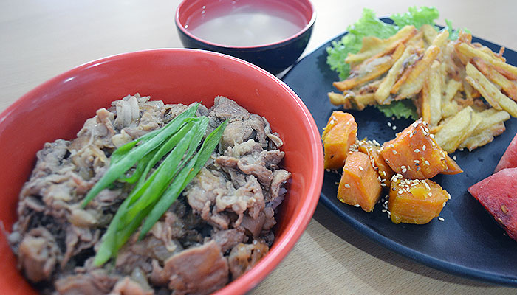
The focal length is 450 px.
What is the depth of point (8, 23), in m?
0.370
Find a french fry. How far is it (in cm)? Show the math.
Location: (381, 45)
Opposite edges: (345, 61), (416, 29)
Size in pixels = √((416 - 345)² + (61 - 29)²) = 78 px
Real size ≈ 5.8 cm
Distance = focal length · real size / size in pixels = 450 · 5.8 / 78 = 33.5 cm
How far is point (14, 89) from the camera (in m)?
0.308
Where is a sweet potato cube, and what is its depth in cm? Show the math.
Location: (415, 153)
Opposite edges: (385, 142), (447, 166)
Size in pixels = √((447 - 385)² + (166 - 142)²) = 66 px
Real size ≈ 3.7 cm
Distance = focal length · real size / size in pixels = 450 · 3.7 / 66 = 25.2 cm
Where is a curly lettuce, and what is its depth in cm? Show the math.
Location: (382, 33)
Opposite edges: (377, 107), (409, 8)
Size in pixels = √((409 - 377)² + (107 - 8)²) = 104 px
Real size ≈ 8.2 cm
Distance = focal length · real size / size in pixels = 450 · 8.2 / 104 = 35.5 cm
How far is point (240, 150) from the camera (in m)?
0.208
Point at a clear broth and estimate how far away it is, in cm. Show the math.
Location: (247, 26)
Opposite edges: (187, 28), (303, 25)
Size in pixels = √((303 - 187)² + (28 - 25)²) = 116 px
Real size ≈ 8.6 cm
Distance = focal length · real size / size in pixels = 450 · 8.6 / 116 = 33.4 cm
